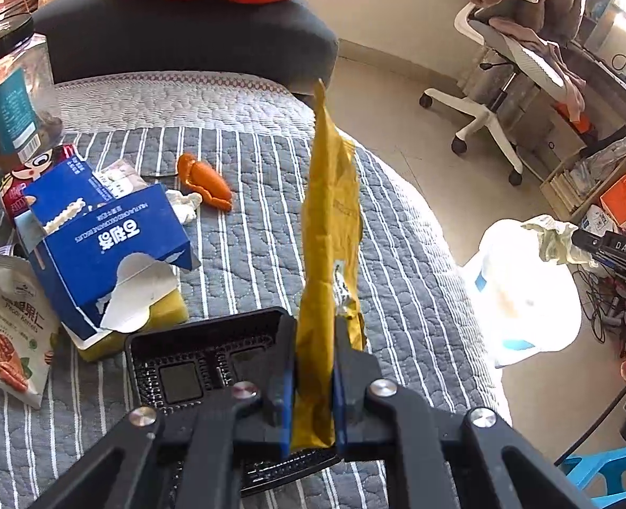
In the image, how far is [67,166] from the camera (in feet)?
0.623

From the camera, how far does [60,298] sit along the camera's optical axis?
0.148 m

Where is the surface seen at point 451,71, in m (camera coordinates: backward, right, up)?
(-1.488, 0.772, 1.005)

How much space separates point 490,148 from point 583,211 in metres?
0.535

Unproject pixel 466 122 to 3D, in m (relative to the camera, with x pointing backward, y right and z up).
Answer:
(-1.352, 0.741, 0.625)

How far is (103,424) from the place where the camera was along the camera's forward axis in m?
0.164

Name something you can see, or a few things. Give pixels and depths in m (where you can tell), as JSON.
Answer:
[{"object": "striped grey bed cover", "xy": [272, 166], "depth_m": 0.339}, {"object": "nut bag", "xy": [13, 334]}, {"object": "orange peel", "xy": [207, 177], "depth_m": 0.289}, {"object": "black tray", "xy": [199, 355], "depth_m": 0.211}, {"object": "yellow snack wrapper", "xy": [328, 208]}, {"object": "torn blue carton", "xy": [109, 250], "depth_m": 0.167}]

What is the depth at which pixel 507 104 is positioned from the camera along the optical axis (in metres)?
1.318

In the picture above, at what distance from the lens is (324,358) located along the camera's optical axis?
8.9cm

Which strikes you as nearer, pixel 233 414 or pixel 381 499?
pixel 233 414

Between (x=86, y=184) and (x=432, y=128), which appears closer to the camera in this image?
(x=86, y=184)

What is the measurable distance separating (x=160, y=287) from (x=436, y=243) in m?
0.292

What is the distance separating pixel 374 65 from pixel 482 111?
0.587m

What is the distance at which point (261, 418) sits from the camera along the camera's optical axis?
7.1 cm

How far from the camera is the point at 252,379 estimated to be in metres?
0.083

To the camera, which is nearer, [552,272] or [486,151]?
[552,272]

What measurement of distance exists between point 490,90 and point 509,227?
1344mm

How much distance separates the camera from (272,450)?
64 millimetres
